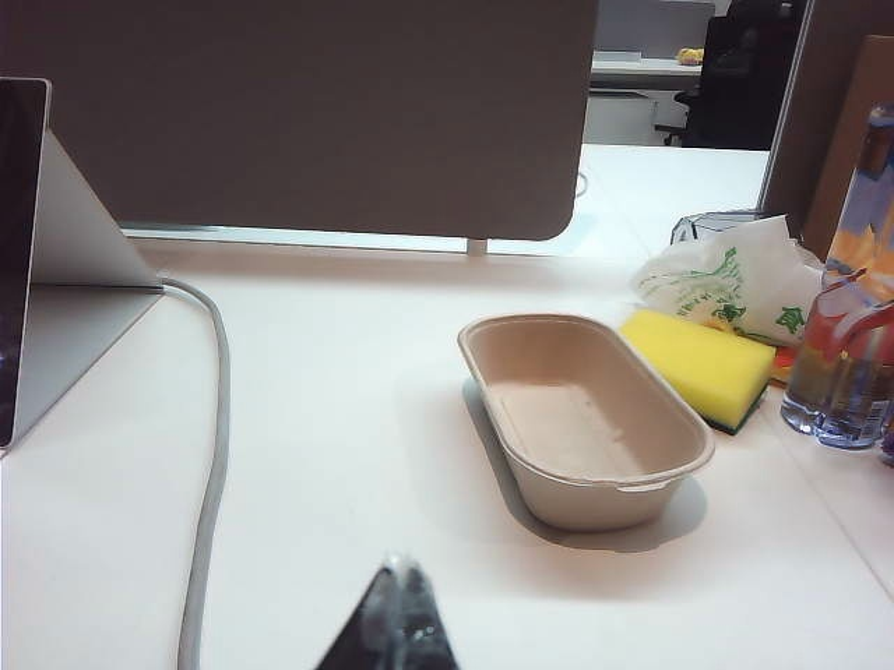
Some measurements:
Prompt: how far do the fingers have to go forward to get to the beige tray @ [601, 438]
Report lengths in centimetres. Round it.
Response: about 25 cm

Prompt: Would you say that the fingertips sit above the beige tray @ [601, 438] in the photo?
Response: no

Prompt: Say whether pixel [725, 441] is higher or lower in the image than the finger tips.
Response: higher

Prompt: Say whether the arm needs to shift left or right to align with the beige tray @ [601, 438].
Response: right

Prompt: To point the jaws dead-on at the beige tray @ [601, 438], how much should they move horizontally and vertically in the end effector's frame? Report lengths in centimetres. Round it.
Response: right by 10 cm / down by 19 cm

